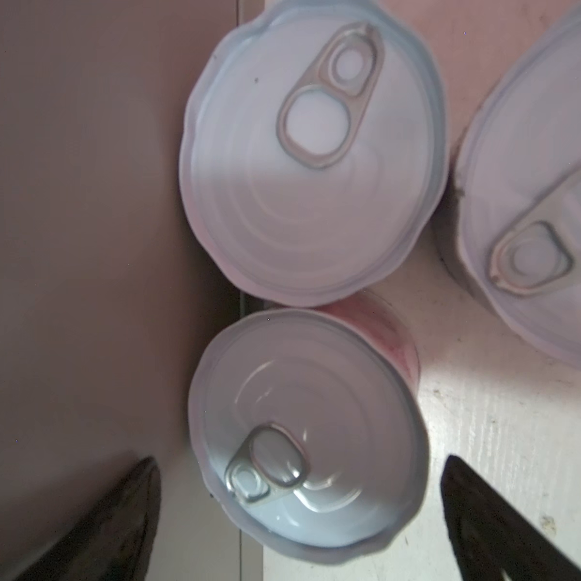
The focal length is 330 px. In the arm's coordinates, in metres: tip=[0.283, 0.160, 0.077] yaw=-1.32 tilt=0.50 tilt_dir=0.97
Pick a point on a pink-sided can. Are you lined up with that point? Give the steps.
Pink-sided can: at (307, 437)
Spot straight below the gripper: (296, 465)
Offset right in the image ≈ 0.003 m
Offset up in the image ≈ 0.008 m
Image right, in the arm's axes = (cos(yaw), sin(yaw)) = (cos(-1.32), sin(-1.32)) = (0.248, -0.969)
Image up, in the arm's axes = (-sin(yaw), cos(yaw)) = (0.969, 0.248)
Move = offset right × image right + offset up × image up = 0.003 × (0.248, -0.969) + 0.008 × (0.969, 0.248) = (0.008, -0.001) m
New position = tip + move = (0.283, 0.160) + (0.008, -0.001) = (0.291, 0.159) m
Distance to move = √(0.008² + (-0.001)²) = 0.008 m
Lined up (within 0.02 m)? 0.008 < 0.02, so yes
